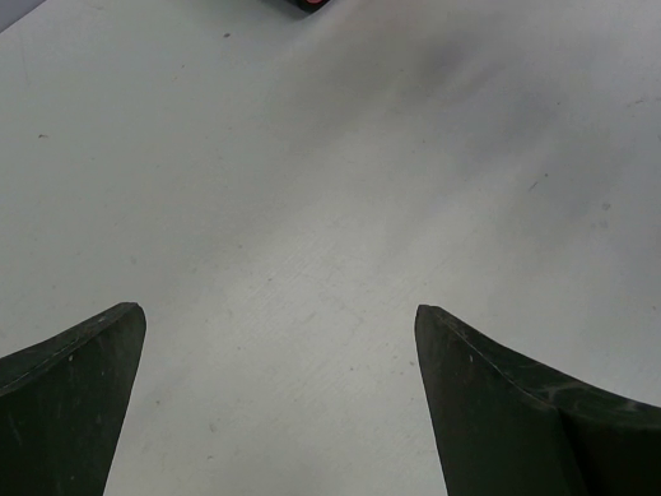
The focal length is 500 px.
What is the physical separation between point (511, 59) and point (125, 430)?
440 millimetres

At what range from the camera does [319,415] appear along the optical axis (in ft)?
1.105

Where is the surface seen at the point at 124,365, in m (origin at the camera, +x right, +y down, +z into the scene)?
(-0.056, 0.032, 0.132)

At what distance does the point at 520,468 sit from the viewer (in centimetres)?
8.1

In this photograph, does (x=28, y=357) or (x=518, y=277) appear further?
(x=518, y=277)

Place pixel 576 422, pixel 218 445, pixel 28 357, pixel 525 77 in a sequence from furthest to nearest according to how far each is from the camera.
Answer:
1. pixel 525 77
2. pixel 218 445
3. pixel 28 357
4. pixel 576 422

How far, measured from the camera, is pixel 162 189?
1.398ft

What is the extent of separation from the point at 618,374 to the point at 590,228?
0.106 meters

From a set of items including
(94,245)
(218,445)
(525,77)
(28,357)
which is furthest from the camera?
(525,77)

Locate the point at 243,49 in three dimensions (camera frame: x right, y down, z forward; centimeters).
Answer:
(-8.6, -19.5, 49.0)

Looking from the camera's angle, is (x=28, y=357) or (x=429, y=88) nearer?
(x=28, y=357)

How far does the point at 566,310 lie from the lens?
0.355 meters

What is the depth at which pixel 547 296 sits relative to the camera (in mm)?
361

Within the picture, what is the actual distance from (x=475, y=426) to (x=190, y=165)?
0.383 m

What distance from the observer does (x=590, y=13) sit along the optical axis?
471 mm

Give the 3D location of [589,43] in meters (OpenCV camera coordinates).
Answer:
(0.226, -0.178, 0.456)

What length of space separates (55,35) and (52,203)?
0.723 feet

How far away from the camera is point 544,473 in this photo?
73 mm

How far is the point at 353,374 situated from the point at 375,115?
22.5cm

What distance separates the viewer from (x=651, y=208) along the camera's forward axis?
0.384 metres

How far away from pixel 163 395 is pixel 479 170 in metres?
0.298

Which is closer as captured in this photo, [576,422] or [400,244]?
[576,422]

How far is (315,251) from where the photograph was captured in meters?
0.390
